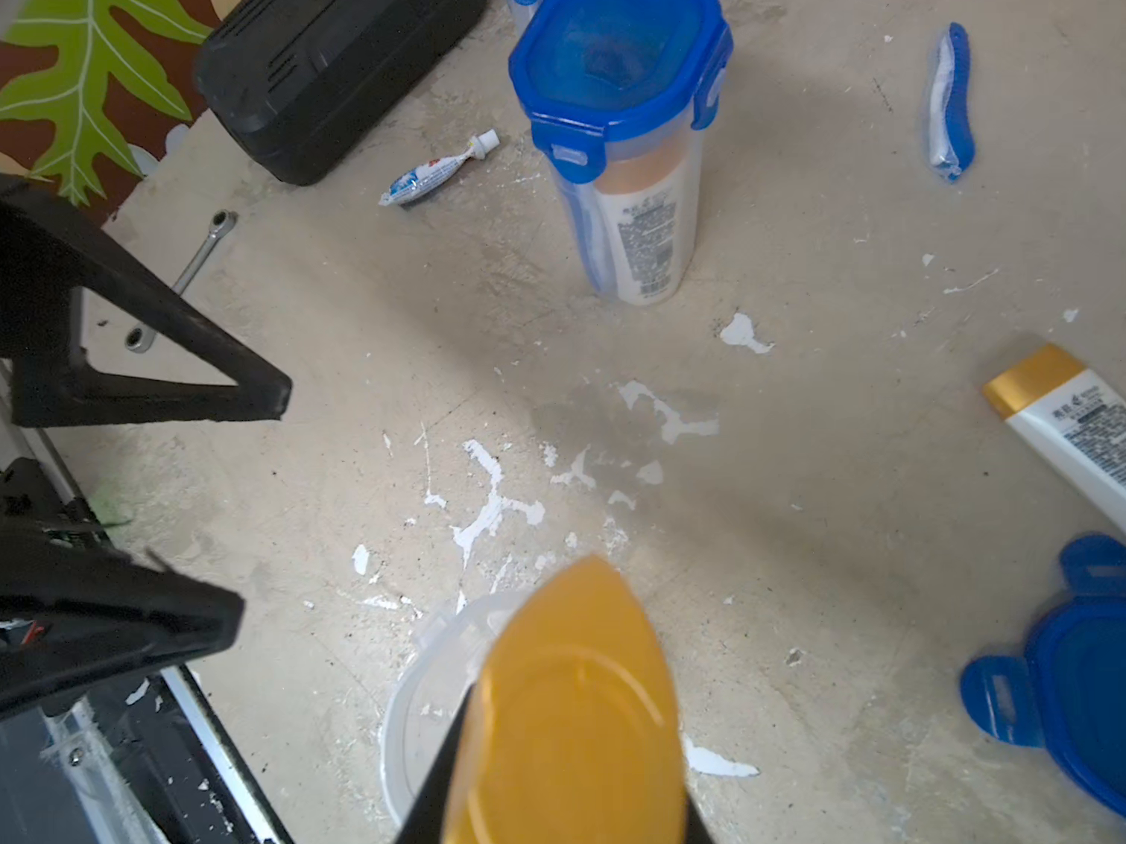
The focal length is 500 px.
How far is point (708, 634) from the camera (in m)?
0.264
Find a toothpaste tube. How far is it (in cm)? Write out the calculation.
Location: (426, 176)
Endpoints: (379, 204), (499, 139)
Span in pixels = sqrt((499 - 379)**2 + (204 - 139)**2) = 136 px
True span ~ 10.5 cm
Distance from the camera = focal length * true span / span in pixels = 500 * 10.5 / 136 = 38.6 cm
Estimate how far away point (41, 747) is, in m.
0.335
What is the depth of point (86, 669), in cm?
9.9
